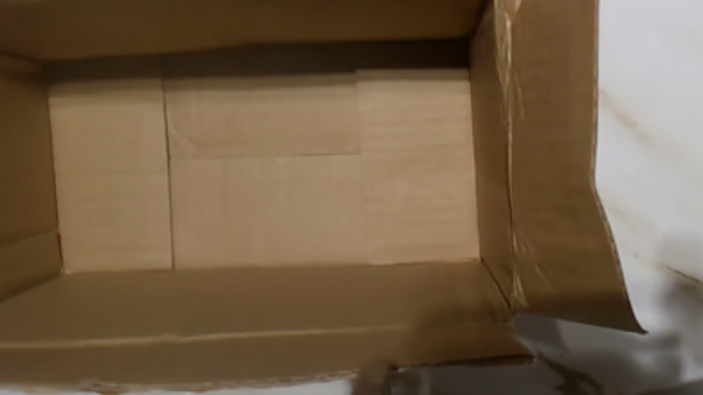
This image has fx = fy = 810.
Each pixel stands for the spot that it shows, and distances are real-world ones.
I want to know how far point (296,330) is from point (505,98). Roughly is fine. Reply in plain English.
Answer: About 108 millimeters.
I want to know how far point (321,60) is from point (626,229). Roughly is fine. Reply in plain English.
Answer: About 180 millimeters.
I want to know how far point (24,258) is from point (38,367). Roughly is fine. Reply in plain English.
Answer: About 147 millimeters.
Compute the depth of point (633,202) in camera coordinates. Roughly is fine. Reply in plain English.
Answer: It's roughly 412 millimeters from the lens.
How much distance separates the camera from point (321,60)? Roughly is fine. Reply in plain English.
Answer: Point (321,60) sits about 415 millimeters away.
What's the depth to point (505,98)? Roughly is fine. Reply in plain English.
Answer: Point (505,98) sits about 276 millimeters away.
